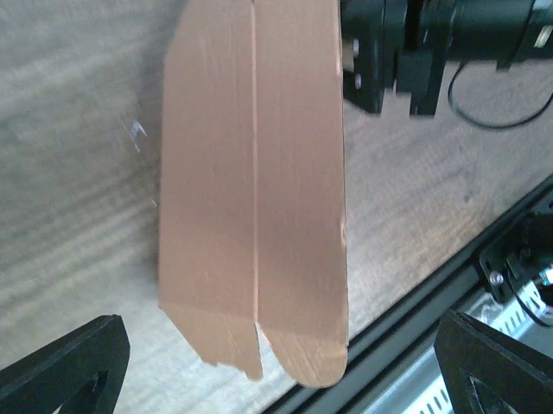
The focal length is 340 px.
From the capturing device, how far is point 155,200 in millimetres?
278

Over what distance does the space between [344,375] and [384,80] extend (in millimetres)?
272

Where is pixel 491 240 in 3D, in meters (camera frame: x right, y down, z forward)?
(0.254, 0.036, 0.403)

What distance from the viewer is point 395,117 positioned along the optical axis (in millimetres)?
376

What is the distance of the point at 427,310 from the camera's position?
0.36 metres

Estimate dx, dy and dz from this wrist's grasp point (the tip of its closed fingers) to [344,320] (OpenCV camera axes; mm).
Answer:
(27, 13, 50)

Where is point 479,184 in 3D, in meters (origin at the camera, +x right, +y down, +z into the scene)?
(0.246, -0.032, 0.414)

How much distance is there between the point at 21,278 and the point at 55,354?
0.22m

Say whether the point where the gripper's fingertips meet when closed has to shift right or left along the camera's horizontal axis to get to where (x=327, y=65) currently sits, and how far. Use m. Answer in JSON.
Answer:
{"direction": "right", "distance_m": 0.020}

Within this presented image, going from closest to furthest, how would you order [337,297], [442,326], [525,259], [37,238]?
[442,326]
[337,297]
[37,238]
[525,259]

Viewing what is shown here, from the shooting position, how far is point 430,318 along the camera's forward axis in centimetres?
36.6

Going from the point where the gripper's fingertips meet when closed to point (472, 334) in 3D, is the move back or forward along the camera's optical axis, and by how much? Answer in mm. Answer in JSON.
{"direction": "back", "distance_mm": 18}

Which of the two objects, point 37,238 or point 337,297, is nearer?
point 337,297

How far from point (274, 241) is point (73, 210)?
0.605ft

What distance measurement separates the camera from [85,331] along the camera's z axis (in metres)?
0.08

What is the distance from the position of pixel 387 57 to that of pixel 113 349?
0.16 metres

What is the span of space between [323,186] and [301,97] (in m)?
0.04

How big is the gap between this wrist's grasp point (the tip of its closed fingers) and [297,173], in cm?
7.5

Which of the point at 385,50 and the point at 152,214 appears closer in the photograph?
the point at 385,50

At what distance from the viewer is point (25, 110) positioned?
25.1 cm

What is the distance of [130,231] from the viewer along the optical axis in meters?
0.27

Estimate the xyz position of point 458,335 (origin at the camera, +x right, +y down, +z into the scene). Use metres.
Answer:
(0.044, 0.031, 0.083)

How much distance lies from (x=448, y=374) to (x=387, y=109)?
332 mm

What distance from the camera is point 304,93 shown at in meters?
0.15

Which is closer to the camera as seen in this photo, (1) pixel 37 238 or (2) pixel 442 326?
(2) pixel 442 326

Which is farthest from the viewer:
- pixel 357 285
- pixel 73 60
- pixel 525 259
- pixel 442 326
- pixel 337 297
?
pixel 525 259

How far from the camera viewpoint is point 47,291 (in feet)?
0.80
